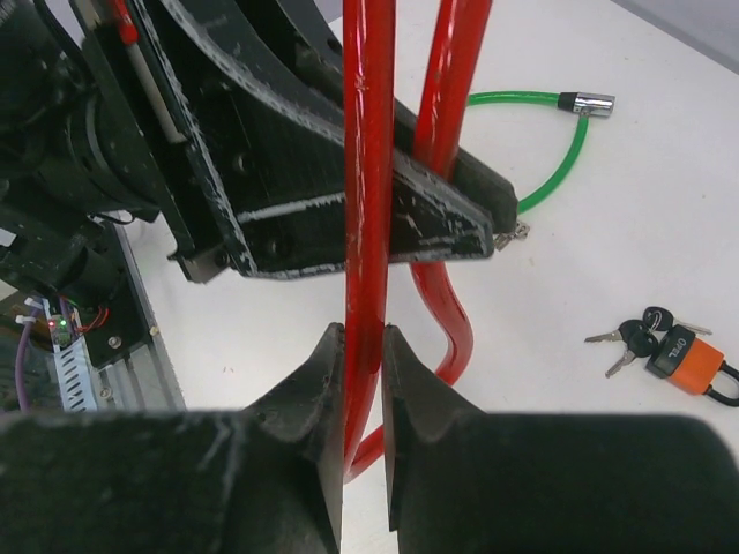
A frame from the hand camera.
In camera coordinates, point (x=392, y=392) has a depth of 3.6 in.
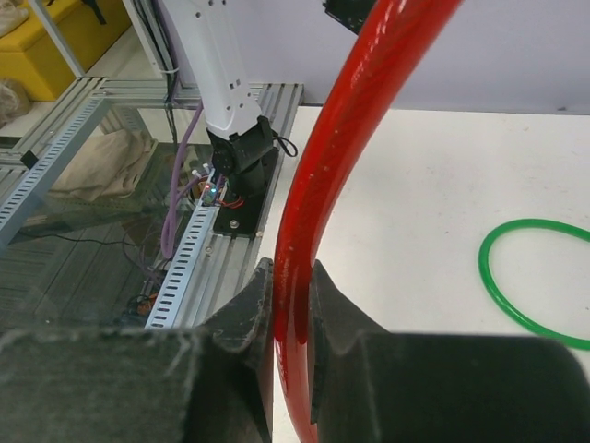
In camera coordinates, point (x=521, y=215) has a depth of 20.9 in.
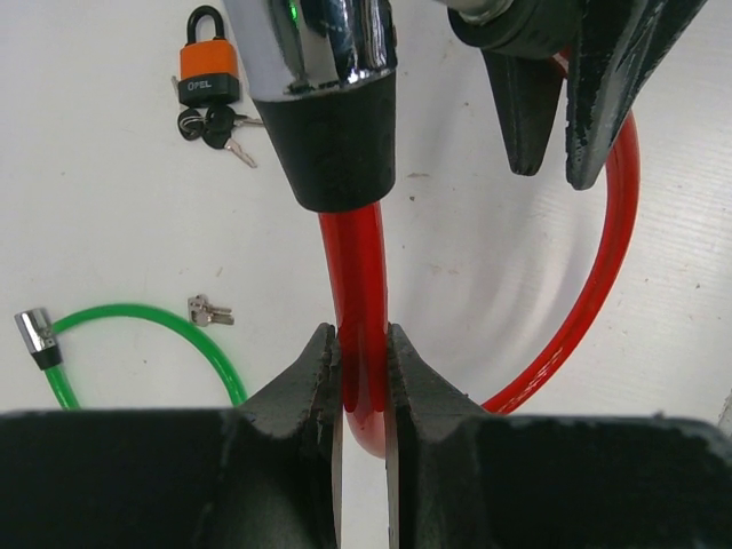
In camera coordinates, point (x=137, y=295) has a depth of 15.7 in.
